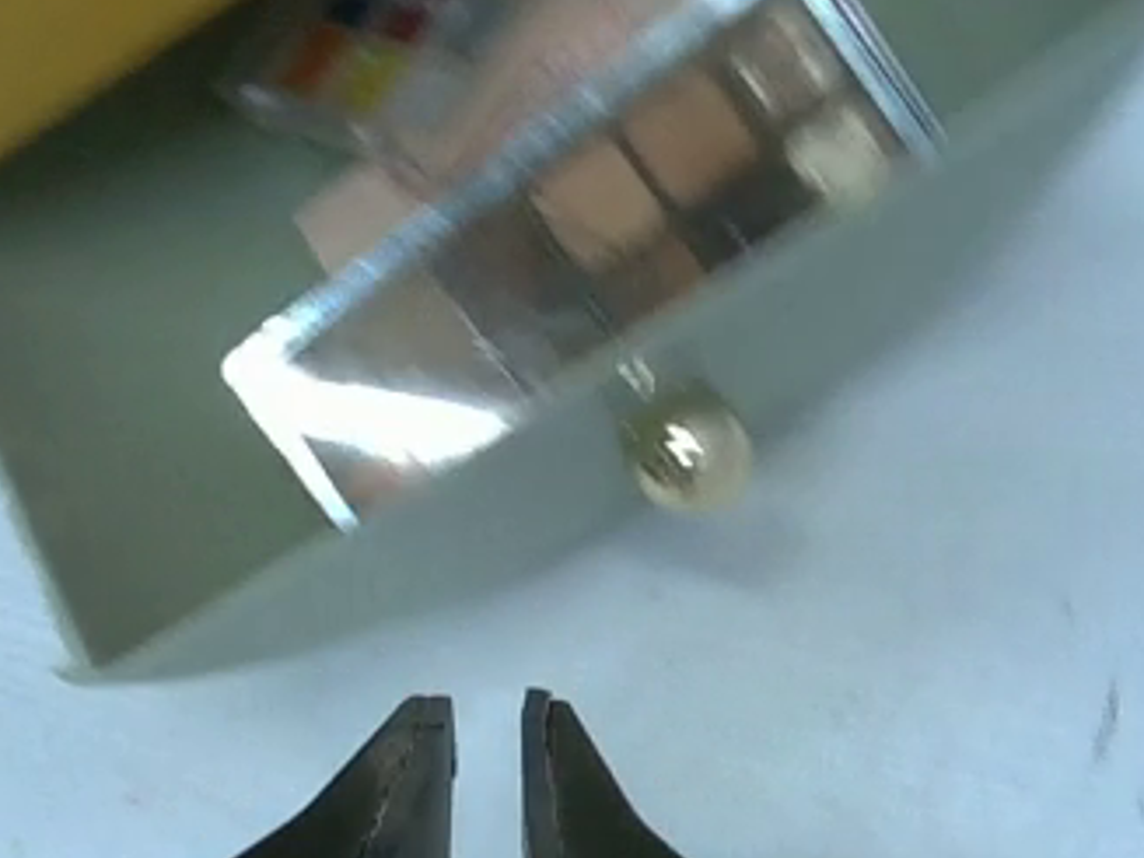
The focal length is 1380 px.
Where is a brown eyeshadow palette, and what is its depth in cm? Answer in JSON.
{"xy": [757, 113], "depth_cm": 24.9}
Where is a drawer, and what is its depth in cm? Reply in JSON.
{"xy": [96, 278], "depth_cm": 28.5}
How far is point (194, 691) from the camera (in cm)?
32.4
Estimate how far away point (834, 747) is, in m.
0.279
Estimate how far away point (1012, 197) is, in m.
0.252
